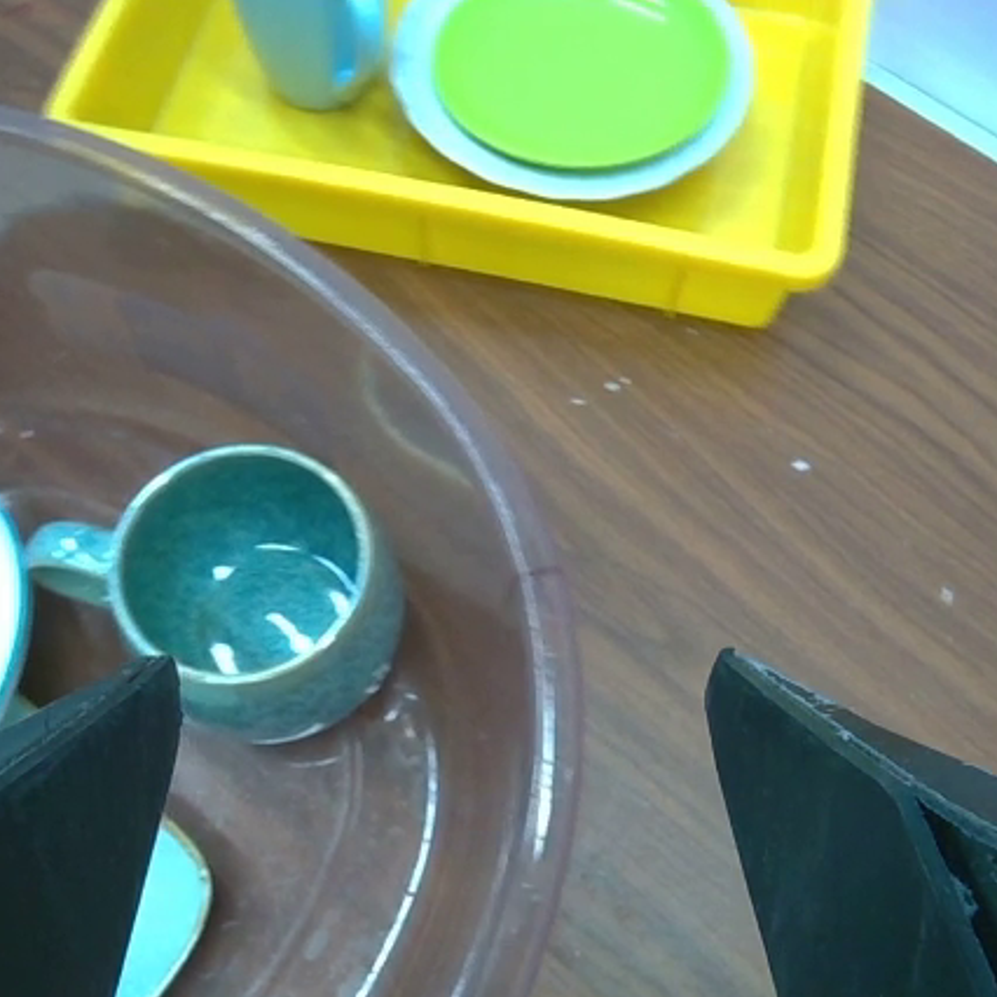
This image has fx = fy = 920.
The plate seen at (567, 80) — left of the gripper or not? No.
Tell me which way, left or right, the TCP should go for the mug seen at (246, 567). Should be left.
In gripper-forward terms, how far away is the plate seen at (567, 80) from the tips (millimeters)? Approximately 405 millimeters.
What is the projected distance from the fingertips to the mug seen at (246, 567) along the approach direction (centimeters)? I'd say 17.2 centimeters.
